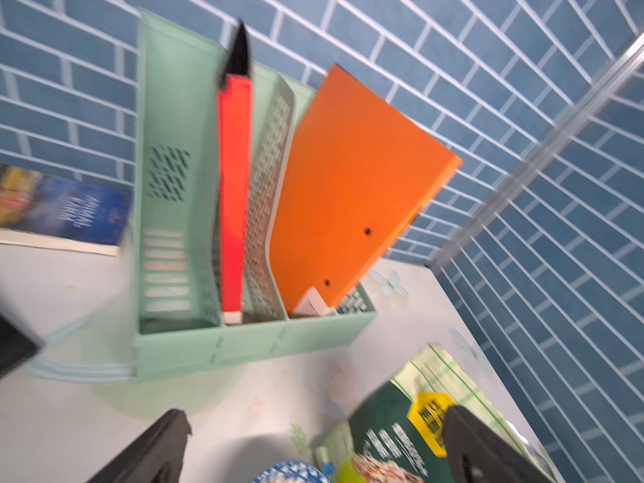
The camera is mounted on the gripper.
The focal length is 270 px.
camera-nearest of point [570, 43] and point [503, 303]: point [570, 43]
point [66, 198] depth value (cm): 39.5
further back: point [409, 432] or point [416, 118]: point [416, 118]
depth reading for point [620, 99] (cm): 56.3
viewer distance to point [166, 264] (cm): 40.3
point [66, 198] / point [620, 99] distance (cm): 100.0
